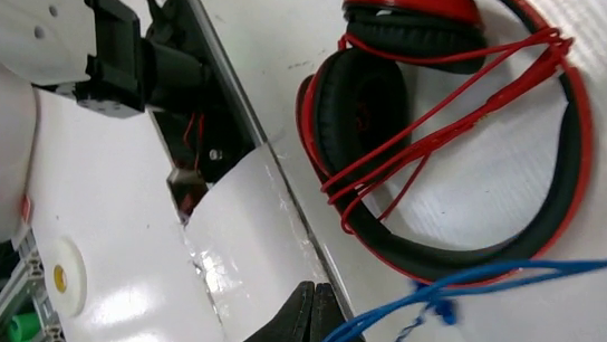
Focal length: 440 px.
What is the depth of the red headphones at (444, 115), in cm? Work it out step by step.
True size: about 15.5 cm
Edges: (305, 150), (583, 82)
Size in the image = sqrt((583 - 305)^2 + (150 - 82)^2) = 286 px
Distance from the camera = focal length * true size / size in the image = 440 * 15.5 / 286 = 23.8 cm
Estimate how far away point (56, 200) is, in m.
0.657
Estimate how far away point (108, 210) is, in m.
0.568
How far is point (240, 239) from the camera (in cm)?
42.2
